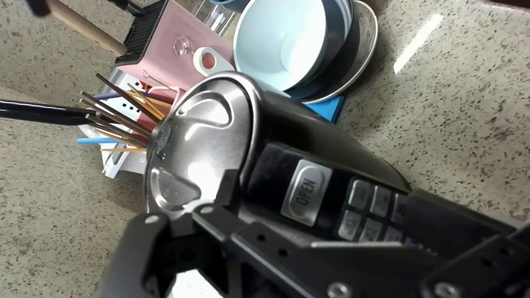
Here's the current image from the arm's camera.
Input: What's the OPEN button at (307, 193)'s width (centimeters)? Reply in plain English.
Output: The breadth of the OPEN button at (307, 193) is about 1.8 cm.
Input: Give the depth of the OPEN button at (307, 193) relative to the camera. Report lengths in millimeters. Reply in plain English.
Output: The distance from the camera to the OPEN button at (307, 193) is 149 mm.
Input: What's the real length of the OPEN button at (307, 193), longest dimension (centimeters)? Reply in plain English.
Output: The longest visible dimension of the OPEN button at (307, 193) is 3.0 cm.
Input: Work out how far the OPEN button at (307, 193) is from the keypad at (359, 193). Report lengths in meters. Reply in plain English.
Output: The 3D distance between the OPEN button at (307, 193) and the keypad at (359, 193) comes to 0.025 m.
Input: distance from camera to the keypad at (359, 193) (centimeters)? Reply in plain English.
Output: The keypad at (359, 193) has a depth from the camera of 14.7 cm.
